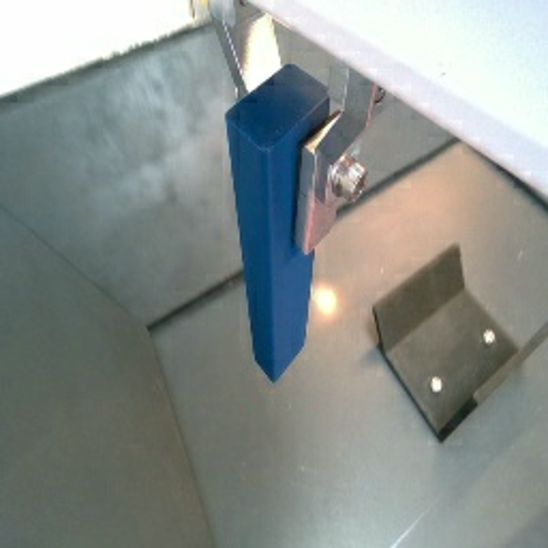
* **viewer distance to the point at x=459, y=394:** 318 millimeters
* **viewer distance to the point at x=474, y=88:** 68 millimeters
* **viewer distance to the point at x=153, y=307:** 363 millimeters
* **viewer distance to the point at x=208, y=386:** 338 millimeters
* **viewer distance to the point at x=401, y=178:** 467 millimeters
* **viewer distance to the point at x=418, y=202:** 447 millimeters
